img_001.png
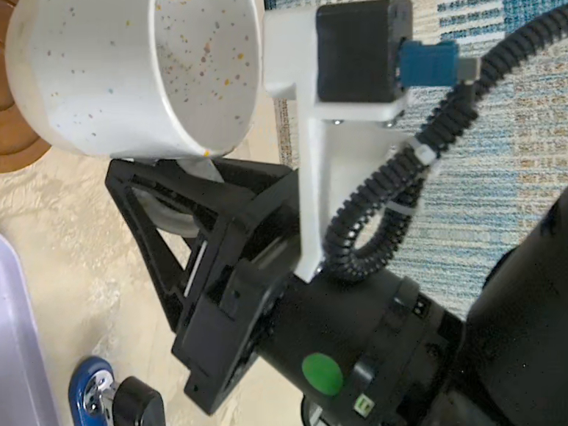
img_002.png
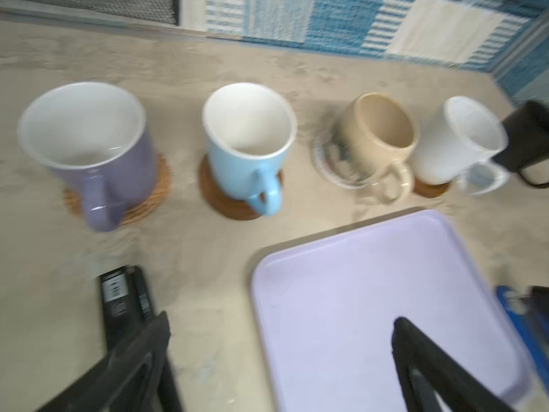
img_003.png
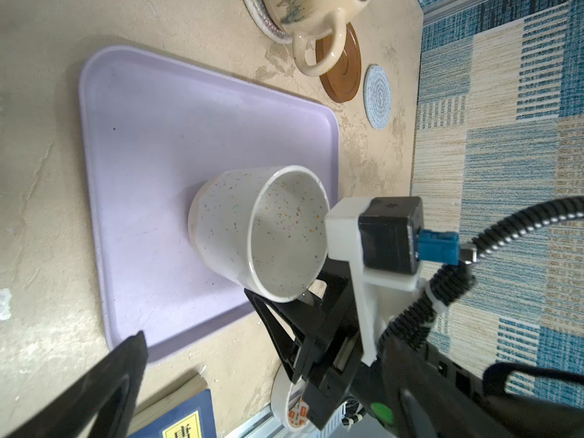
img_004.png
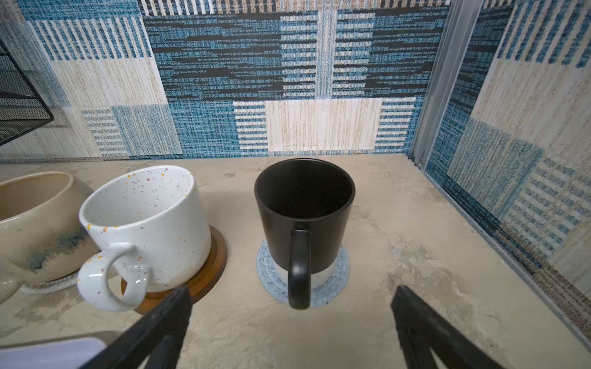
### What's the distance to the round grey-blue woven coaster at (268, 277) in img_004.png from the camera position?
~0.227 metres

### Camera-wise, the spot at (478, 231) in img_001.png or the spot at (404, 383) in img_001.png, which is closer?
The spot at (404, 383) in img_001.png

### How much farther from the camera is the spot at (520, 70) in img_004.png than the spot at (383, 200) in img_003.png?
0.141 metres

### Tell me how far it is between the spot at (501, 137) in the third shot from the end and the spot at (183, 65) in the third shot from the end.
~0.475 metres

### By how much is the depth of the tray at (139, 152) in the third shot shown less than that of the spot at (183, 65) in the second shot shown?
0.198 metres

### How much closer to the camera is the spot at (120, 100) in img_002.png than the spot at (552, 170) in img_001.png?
0.342 metres

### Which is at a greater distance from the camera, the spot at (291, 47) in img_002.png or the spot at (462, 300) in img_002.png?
The spot at (291, 47) in img_002.png

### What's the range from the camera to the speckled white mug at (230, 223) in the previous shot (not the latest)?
~0.160 metres

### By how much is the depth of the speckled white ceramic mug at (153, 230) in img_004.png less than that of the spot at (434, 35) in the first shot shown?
0.410 metres

